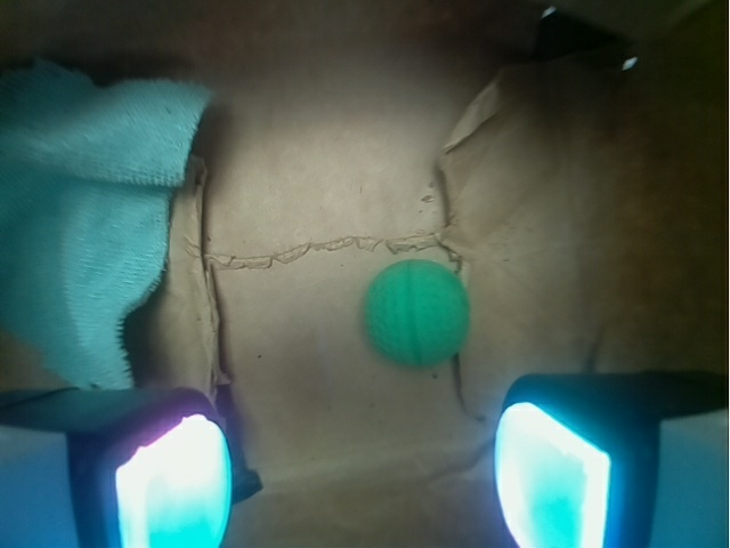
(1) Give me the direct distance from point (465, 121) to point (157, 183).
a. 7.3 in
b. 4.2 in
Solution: b
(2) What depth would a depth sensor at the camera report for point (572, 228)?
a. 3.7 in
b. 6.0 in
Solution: b
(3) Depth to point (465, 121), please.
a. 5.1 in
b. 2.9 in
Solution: a
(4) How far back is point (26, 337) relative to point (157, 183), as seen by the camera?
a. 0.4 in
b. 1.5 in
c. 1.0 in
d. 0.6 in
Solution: c
